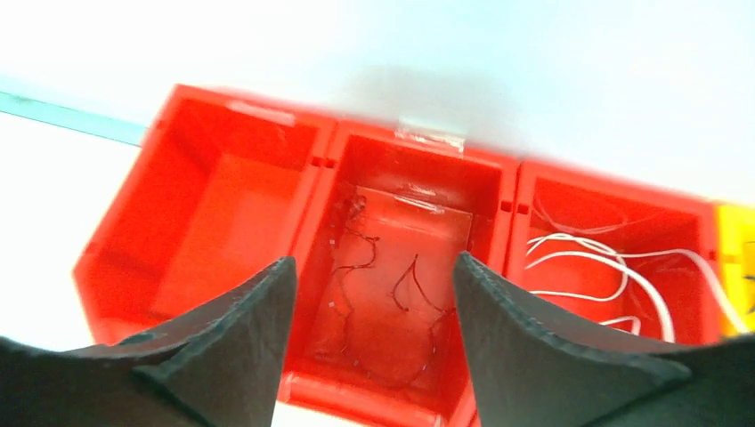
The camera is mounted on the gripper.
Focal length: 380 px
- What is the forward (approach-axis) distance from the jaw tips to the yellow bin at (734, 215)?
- ~62 millimeters.
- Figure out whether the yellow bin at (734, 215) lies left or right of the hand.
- Right.
